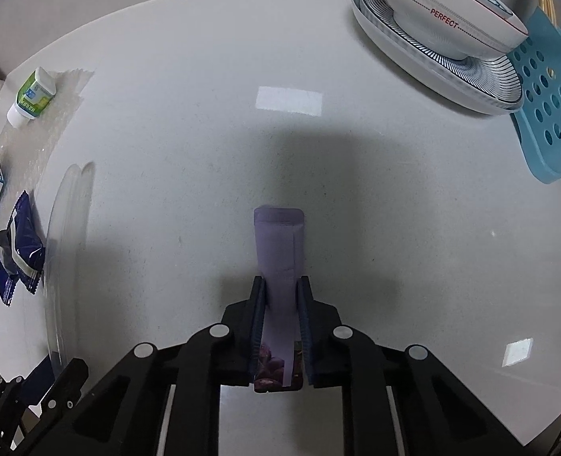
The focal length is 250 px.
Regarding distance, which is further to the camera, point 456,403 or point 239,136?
point 239,136

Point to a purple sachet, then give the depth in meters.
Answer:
(278, 240), 0.129 meters

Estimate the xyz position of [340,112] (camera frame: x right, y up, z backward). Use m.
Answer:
(0.040, 0.078, -0.151)

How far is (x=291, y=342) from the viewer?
0.117 m

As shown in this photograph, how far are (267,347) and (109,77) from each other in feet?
0.881

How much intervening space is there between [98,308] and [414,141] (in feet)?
0.807

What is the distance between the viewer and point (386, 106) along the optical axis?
15.3cm

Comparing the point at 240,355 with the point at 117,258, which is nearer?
the point at 240,355

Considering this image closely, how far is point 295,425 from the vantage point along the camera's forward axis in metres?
0.114

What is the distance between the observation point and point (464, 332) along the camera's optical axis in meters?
0.122

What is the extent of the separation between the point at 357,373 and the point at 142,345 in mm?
69

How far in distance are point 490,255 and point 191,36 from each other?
31.5 centimetres

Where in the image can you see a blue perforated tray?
(545, 112)

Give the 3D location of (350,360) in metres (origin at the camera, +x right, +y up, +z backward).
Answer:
(0.021, -0.040, -0.065)

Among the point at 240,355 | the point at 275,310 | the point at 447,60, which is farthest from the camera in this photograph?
the point at 447,60

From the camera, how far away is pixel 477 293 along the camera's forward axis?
0.417ft

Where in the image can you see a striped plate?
[476,84]

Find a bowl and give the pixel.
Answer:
(437,15)

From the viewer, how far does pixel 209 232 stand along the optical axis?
0.446ft

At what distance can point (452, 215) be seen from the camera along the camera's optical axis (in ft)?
0.451

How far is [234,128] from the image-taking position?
14.8cm
